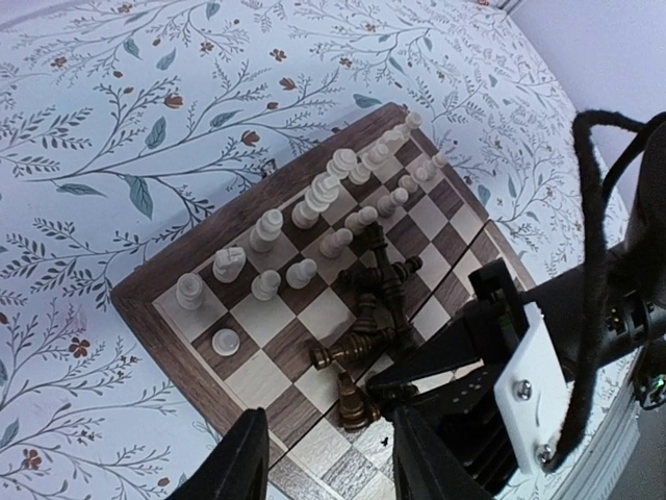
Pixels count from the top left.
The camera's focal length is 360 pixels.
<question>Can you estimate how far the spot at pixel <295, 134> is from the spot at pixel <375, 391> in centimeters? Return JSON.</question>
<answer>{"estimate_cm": 21.0}</answer>
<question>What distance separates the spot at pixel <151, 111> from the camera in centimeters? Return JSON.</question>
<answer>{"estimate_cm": 24.9}</answer>
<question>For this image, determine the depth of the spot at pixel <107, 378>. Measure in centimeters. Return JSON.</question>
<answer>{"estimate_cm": 18.6}</answer>
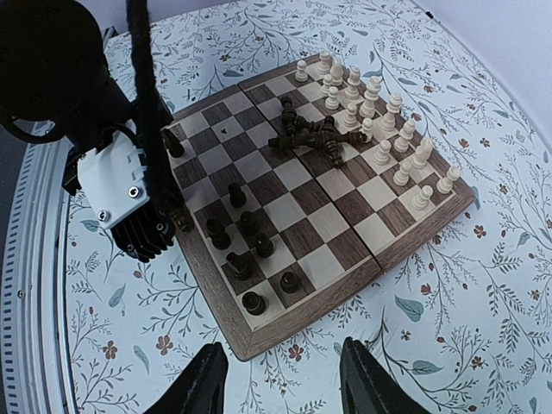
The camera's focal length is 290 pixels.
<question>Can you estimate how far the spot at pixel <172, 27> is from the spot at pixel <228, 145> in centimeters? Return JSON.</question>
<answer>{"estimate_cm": 39.3}</answer>
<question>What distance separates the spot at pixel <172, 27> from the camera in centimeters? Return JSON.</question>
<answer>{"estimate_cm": 50.4}</answer>
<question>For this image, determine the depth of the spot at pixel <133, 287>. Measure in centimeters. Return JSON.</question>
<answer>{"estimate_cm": 26.8}</answer>
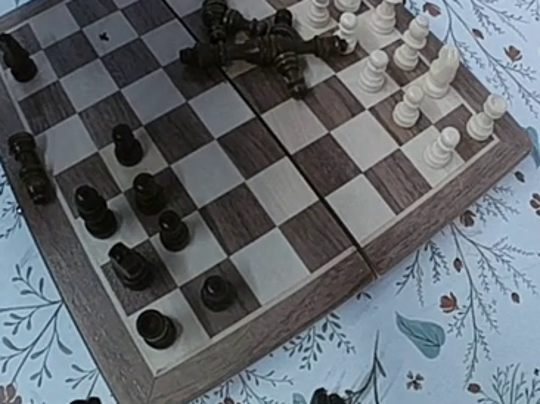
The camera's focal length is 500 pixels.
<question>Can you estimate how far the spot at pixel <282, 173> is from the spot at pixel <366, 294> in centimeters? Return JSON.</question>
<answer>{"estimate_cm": 8.3}</answer>
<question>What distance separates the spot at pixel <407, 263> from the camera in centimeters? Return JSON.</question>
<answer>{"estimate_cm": 28.8}</answer>
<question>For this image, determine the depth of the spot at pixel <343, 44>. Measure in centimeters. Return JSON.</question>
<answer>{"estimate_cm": 29.8}</answer>
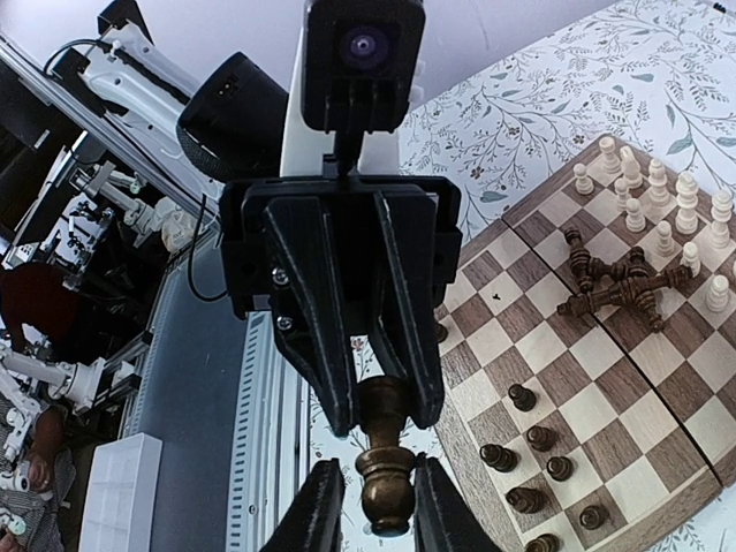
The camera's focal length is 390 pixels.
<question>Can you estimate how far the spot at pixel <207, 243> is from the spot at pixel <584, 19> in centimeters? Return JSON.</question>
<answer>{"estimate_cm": 88.9}</answer>
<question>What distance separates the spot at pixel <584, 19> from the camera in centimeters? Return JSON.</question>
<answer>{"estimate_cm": 47.0}</answer>
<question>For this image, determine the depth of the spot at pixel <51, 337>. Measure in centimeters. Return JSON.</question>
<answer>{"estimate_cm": 211.7}</answer>
